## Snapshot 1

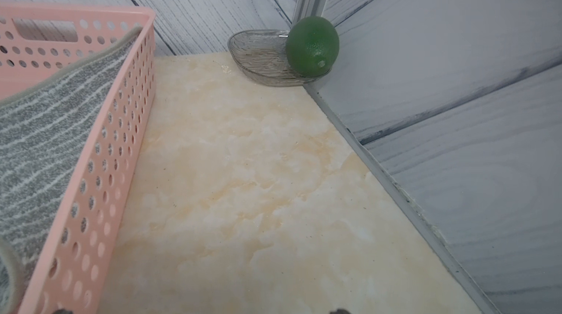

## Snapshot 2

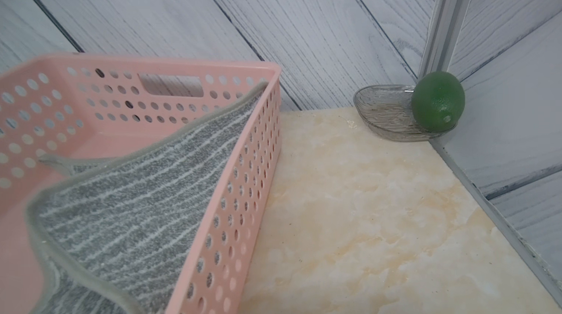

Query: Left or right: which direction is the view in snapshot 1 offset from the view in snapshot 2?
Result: right
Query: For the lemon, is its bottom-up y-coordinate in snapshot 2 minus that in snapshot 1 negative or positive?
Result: negative
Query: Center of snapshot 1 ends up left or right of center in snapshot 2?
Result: right
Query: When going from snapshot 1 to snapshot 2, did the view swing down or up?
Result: up
